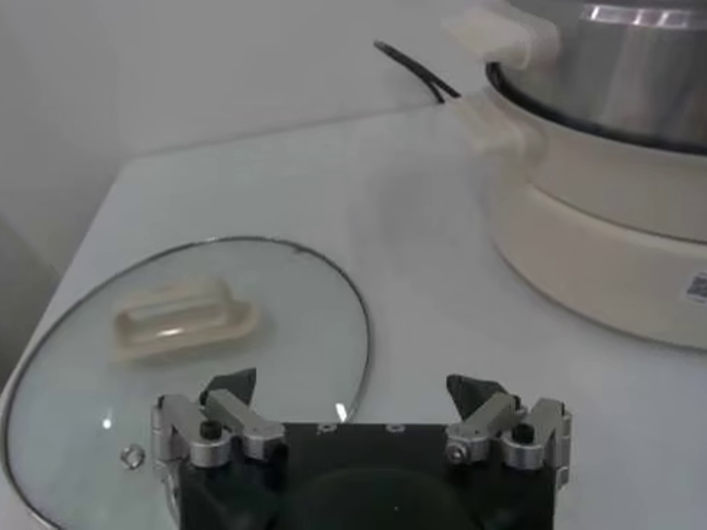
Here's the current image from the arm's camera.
estimated depth of the point at <546, 62> (cm): 27.6
farther from lens, the point at <186, 223> or the point at <665, 385>: point at <186, 223>
the point at <557, 206> depth estimate (cm): 32.9
the point at <618, 232> depth value (cm): 30.2
viewer distance to the point at <252, 334> (cm): 37.9
